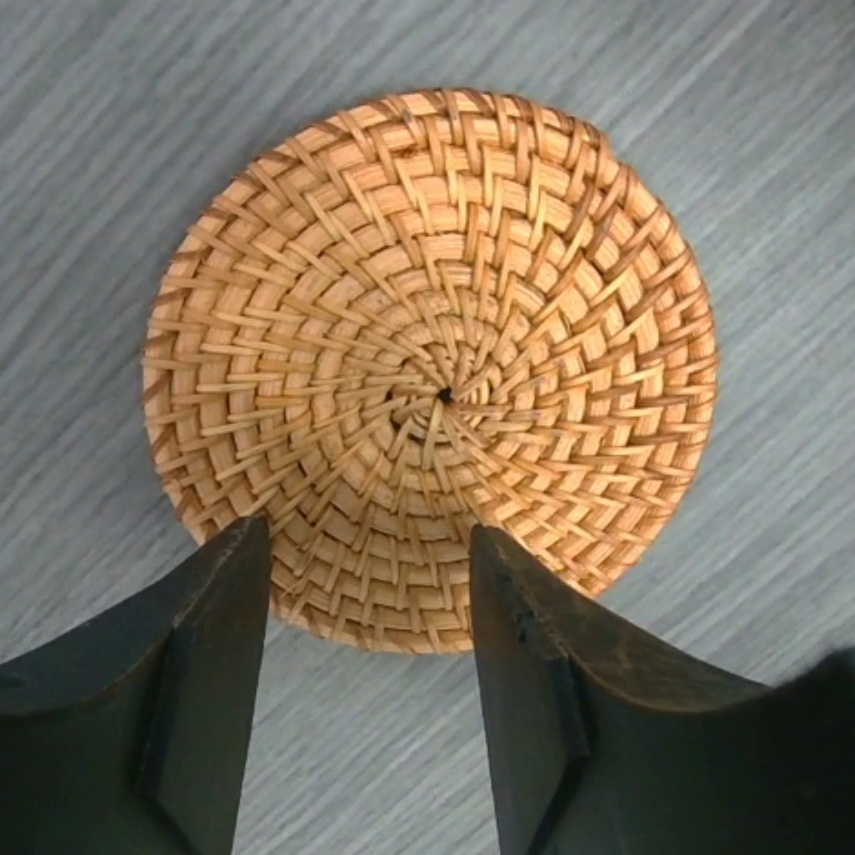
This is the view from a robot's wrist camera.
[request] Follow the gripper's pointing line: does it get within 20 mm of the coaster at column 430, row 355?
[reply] no
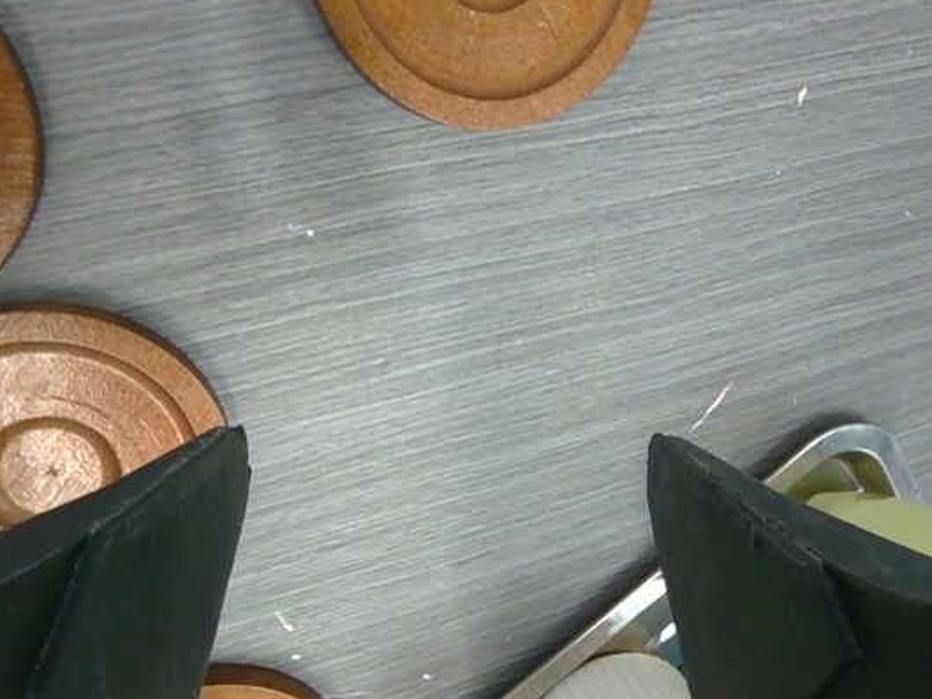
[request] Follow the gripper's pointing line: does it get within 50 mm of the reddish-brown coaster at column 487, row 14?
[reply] yes
